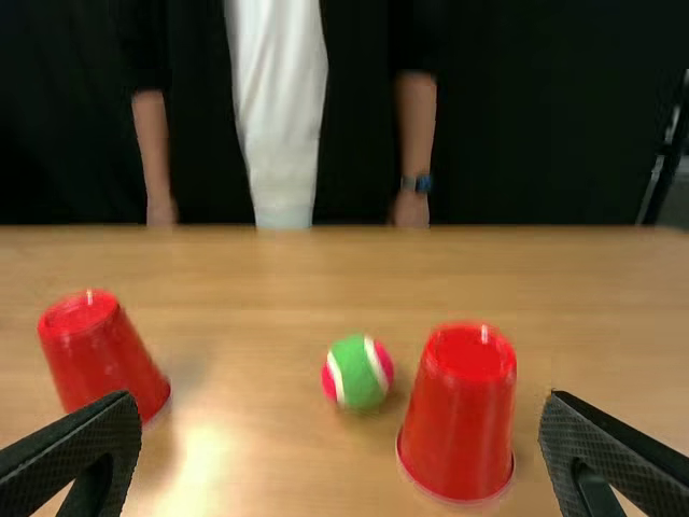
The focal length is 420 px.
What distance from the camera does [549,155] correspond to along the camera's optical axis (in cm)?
85.0

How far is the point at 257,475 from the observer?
33.8 centimetres

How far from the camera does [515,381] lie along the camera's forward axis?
28.0 centimetres

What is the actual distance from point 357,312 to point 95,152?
2.097 feet

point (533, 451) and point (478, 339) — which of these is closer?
point (478, 339)

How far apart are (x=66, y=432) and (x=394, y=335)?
0.422m

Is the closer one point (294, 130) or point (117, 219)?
point (294, 130)

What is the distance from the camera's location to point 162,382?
40.4cm

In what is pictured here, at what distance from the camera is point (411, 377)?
42.0 centimetres

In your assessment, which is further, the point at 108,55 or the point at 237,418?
the point at 108,55

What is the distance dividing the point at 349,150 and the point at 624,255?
44.1 cm

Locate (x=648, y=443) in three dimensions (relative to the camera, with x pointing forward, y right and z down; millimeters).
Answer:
(66, 50, 29)

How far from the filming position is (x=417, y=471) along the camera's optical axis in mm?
317

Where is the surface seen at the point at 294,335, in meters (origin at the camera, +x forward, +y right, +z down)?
(0.483, -0.050, 0.087)

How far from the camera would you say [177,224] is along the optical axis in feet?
2.661

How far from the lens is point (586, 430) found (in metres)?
0.076

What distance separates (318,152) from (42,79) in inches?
20.52

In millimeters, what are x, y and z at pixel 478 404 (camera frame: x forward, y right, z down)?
(270, 91, 93)

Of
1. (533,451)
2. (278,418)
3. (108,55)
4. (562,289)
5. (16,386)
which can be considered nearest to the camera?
(533,451)

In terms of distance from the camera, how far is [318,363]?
44.3 centimetres

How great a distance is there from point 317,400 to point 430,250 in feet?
1.037

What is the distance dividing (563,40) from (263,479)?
85.5 cm

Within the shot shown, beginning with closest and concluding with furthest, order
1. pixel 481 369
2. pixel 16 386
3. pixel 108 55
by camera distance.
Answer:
pixel 481 369
pixel 16 386
pixel 108 55
